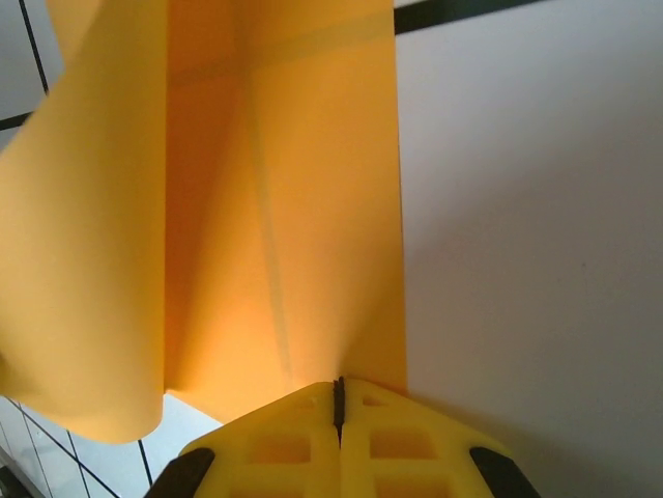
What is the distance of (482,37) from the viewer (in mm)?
57

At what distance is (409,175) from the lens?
70 millimetres

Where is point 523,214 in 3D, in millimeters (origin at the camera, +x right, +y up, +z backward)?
(29, 6, -61)

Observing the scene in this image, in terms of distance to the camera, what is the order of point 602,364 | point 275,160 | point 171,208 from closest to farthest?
point 602,364, point 275,160, point 171,208

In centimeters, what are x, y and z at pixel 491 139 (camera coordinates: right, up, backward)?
(2.4, 1.7, -6.1)

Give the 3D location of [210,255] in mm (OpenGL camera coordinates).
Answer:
(-33, -1, -111)

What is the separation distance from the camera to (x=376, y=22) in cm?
6.6

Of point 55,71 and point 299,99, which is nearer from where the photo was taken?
point 299,99

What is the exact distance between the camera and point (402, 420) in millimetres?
71

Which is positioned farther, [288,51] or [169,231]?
[169,231]

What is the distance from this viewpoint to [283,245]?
0.305ft

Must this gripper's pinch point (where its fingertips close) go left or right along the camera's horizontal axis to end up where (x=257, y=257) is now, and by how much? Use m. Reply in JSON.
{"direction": "left", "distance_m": 0.020}

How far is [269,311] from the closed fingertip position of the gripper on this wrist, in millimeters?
28

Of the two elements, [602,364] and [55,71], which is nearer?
[602,364]

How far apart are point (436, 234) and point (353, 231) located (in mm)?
17

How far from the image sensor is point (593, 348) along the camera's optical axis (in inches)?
2.38

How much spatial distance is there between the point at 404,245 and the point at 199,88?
61 millimetres

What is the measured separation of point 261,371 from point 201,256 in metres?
0.036

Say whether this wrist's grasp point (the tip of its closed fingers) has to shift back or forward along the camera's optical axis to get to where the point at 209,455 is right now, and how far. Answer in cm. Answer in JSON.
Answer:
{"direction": "back", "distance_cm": 3.1}

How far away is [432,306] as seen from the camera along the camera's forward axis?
75mm

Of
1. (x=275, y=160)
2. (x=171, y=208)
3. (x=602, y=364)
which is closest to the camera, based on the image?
(x=602, y=364)

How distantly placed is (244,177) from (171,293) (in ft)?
0.180

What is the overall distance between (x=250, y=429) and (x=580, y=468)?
0.182 ft

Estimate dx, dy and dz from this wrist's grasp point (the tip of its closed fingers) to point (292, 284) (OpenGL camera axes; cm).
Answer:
(-1.1, 2.7, -0.2)

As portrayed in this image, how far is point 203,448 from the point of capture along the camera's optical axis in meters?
0.064

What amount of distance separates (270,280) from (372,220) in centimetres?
3.4

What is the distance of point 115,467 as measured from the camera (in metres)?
0.215
